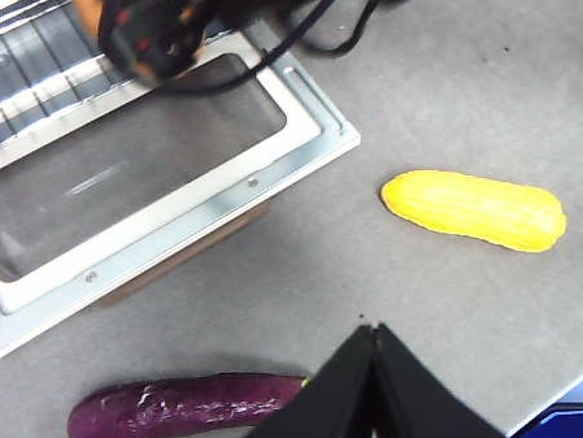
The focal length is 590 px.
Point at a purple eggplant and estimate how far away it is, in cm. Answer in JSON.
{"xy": [126, 417], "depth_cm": 36.2}
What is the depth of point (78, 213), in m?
0.46
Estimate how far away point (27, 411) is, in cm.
40.4
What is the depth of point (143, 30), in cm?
30.5
